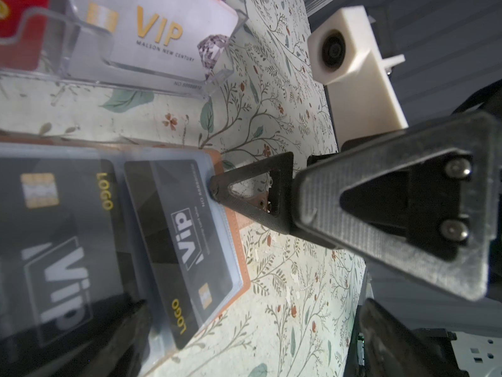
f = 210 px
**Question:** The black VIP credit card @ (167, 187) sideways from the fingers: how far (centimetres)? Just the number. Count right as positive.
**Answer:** -4.6

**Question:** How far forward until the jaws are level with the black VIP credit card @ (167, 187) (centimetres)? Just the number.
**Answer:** 4.3

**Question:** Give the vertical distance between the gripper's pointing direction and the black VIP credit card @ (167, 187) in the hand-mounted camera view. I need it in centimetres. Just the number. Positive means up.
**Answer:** 3.7

